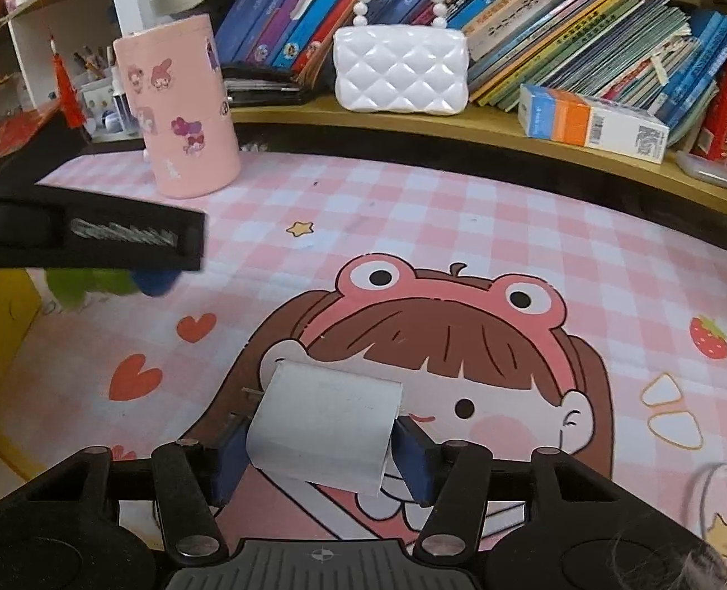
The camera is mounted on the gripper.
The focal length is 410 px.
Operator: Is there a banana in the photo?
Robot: No, none is visible.
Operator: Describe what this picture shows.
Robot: A black gripper holds a small whitish box-shaped object above a pink checked surface with a cartoon girl on it, with a pink cup and a shelf of books behind.
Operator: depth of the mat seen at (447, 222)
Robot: Close to 0.300 m.
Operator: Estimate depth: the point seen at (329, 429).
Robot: About 0.132 m.
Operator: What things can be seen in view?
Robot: Gripper, whitish block-like object, cartoon-print surface, pink cup, books, white quilted bag, small orange, blue and white box
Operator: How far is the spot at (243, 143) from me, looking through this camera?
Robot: The depth is 0.461 m.
